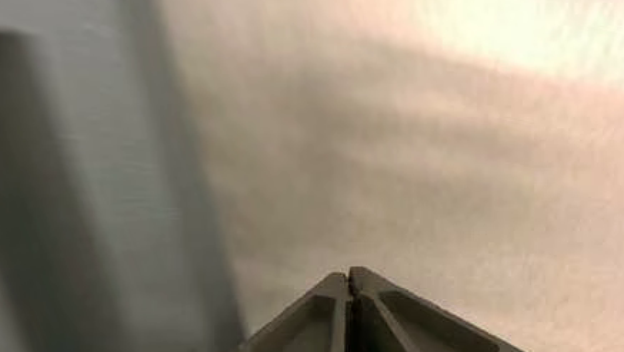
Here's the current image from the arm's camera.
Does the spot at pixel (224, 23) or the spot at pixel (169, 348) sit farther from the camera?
The spot at pixel (224, 23)
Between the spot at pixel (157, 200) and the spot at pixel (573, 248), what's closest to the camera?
The spot at pixel (157, 200)
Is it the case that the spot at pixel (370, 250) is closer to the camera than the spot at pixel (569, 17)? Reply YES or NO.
NO
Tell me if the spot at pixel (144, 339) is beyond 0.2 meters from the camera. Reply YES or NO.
NO
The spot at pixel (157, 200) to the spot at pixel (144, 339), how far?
About 0.029 meters
